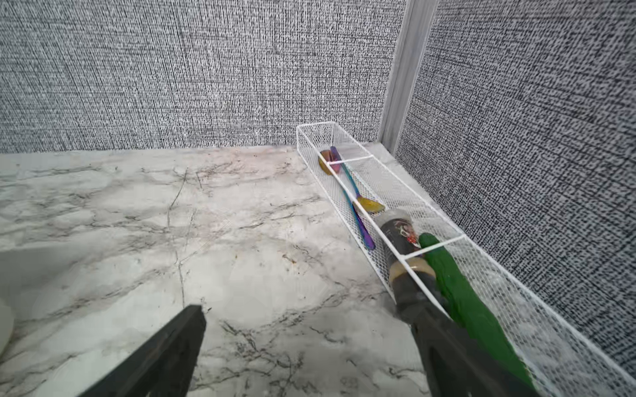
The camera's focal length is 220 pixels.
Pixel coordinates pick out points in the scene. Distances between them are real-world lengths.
| straight-line distance the spot at pixel [542, 48] to the spot at pixel [88, 102] | 664 millimeters |
| closer: the spot at pixel [266, 275] or the spot at pixel [284, 335] | the spot at pixel [284, 335] |
| the spot at pixel [542, 48] distance from lens | 243 millimeters |
